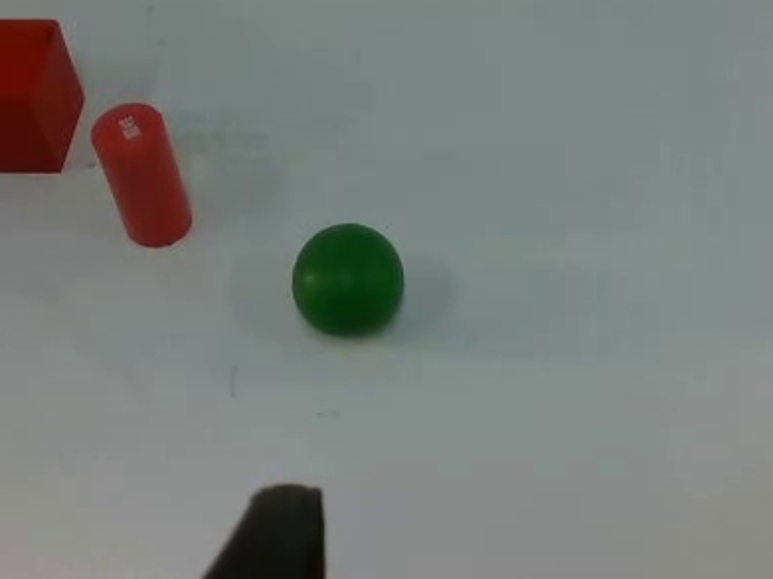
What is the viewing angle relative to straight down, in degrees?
38°

